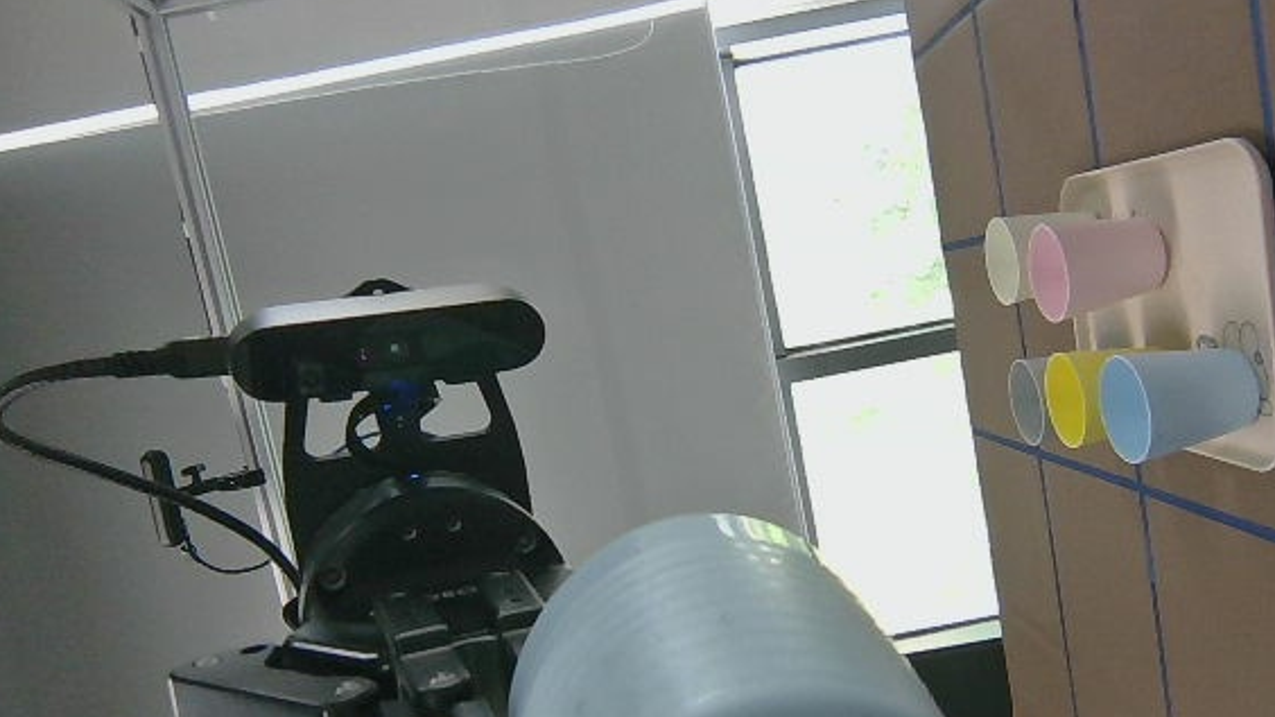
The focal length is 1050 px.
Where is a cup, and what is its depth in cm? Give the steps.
Pixel: (1169, 401)
Edges: (1168, 351), (1192, 445)
Span in pixels = sqrt((1192 - 1168)^2 + (445 - 351)^2) = 97 px
Physical span ≈ 6.6 cm
Distance = focal length * physical span / span in pixels = 1050 * 6.6 / 97 = 71.4 cm
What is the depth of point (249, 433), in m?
1.232
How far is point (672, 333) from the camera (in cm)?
233.9
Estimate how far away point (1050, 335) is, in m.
1.070
